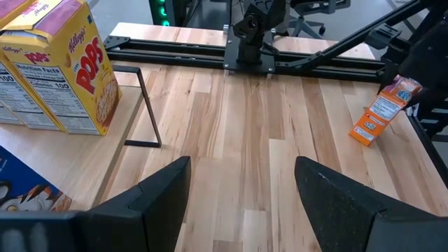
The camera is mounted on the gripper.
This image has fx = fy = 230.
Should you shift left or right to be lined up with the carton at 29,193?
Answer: Left for the carton at 29,193.
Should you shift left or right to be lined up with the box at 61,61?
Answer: Left for the box at 61,61.
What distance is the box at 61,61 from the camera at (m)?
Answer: The box at 61,61 sits about 0.183 meters away.
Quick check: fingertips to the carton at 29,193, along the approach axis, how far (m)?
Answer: Approximately 0.041 meters.
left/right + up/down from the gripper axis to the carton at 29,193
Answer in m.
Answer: It's 0.154 meters to the left and 0.046 meters down in the gripper's frame.
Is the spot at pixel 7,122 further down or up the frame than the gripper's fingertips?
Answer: The spot at pixel 7,122 is further up in the frame.
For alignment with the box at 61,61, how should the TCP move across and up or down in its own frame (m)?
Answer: The in-plane displacement from the gripper axis to the box at 61,61 amounts to 0.145 meters to the left and 0.043 meters up.
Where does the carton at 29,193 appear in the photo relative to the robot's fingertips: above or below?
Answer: The carton at 29,193 appears below the robot's fingertips in the photo.
